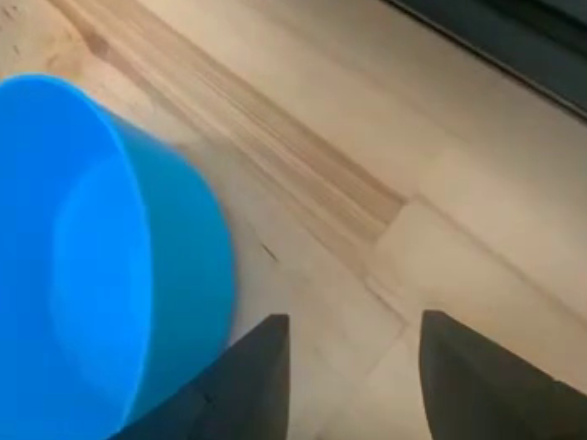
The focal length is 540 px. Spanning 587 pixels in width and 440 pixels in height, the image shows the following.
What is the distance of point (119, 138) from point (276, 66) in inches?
2.15

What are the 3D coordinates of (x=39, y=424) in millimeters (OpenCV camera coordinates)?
(-85, 68, 180)

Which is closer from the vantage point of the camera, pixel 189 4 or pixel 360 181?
pixel 360 181

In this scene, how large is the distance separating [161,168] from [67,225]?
8.1cm

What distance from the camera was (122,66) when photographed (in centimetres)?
20.7

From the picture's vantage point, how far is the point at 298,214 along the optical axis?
0.162 meters

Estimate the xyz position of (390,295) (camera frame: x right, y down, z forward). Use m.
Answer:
(0.026, 0.020, 0.144)

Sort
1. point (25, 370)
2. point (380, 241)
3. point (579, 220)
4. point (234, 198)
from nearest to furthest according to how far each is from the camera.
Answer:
point (579, 220)
point (380, 241)
point (234, 198)
point (25, 370)

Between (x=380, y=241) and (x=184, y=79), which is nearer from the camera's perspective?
(x=380, y=241)

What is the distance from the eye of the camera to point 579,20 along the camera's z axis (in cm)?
10.5

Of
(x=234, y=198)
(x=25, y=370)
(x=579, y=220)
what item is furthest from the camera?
(x=25, y=370)

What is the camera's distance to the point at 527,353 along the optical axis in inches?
4.91

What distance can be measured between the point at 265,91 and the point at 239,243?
4.8cm

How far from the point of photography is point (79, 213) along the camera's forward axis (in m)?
0.208

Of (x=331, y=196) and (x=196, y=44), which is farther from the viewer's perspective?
(x=196, y=44)

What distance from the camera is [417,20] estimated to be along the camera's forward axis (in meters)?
0.144

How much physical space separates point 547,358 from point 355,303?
0.166 ft

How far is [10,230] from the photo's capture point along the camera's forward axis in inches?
8.07

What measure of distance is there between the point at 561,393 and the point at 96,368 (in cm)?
17.0

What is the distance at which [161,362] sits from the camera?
13.6cm

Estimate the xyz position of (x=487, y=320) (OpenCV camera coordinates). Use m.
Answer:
(0.047, 0.025, 0.130)

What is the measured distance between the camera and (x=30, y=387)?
0.625 feet
